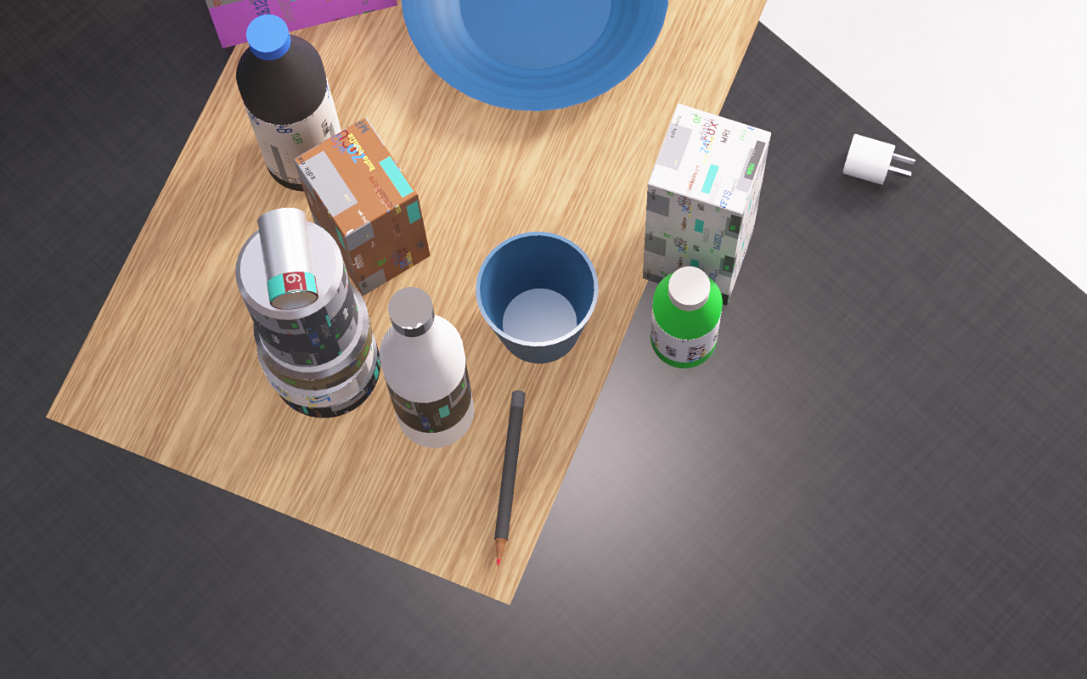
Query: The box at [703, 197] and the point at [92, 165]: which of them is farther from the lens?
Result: the point at [92, 165]
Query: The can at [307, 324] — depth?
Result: ~1.46 metres
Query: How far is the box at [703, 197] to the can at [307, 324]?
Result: ~0.29 metres
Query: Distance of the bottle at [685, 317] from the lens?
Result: ~1.57 metres
